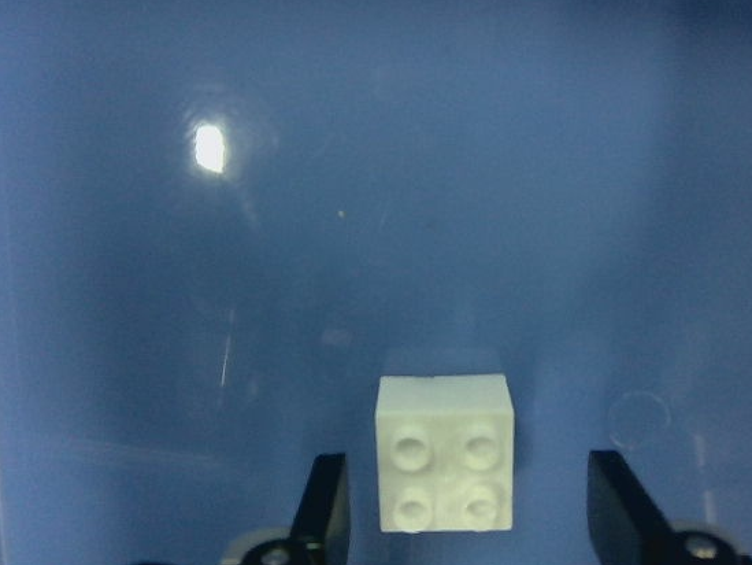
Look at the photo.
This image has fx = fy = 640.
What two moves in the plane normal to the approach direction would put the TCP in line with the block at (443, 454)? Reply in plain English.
Move 0.005 meters left and 0.005 meters up.
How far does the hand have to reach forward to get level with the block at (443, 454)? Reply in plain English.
Around 0.007 meters to go.
